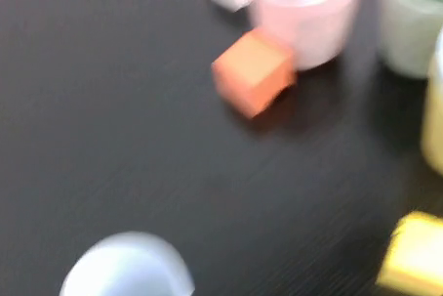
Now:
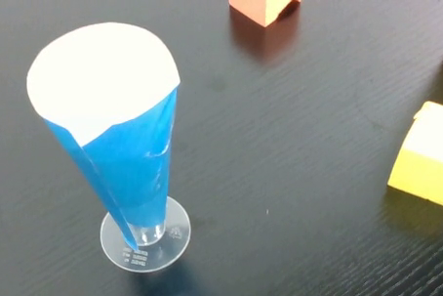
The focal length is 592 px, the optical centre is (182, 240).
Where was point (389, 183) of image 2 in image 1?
[379, 282]
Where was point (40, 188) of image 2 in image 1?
out of view
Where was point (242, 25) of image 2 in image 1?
[233, 116]
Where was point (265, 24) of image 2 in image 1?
[254, 114]
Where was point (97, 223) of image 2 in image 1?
out of view
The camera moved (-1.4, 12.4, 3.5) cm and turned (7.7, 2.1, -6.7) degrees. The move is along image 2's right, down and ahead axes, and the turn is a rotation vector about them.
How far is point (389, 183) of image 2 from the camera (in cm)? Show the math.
In image 1: (379, 282)
Lens distortion: small
Corrected for the turn = (379, 282) rotated by (-7.7, -2.1, 6.7) degrees = (348, 384)
Shift in y = 384 - 183 = 201 px
Pixels from centre = 384 - 240 = 144 px
Depth = (focal length · move down - pixels from centre · move ahead) / shift = (592 · 12.4 - 144 · 3.5) / 201 = (7340.8 - 504) / 201 = 6836.8 / 201 = 34.0 cm
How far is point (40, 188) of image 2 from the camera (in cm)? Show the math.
In image 1: out of view, so can't triangulate
Estimated depth ≈ 36.8 cm
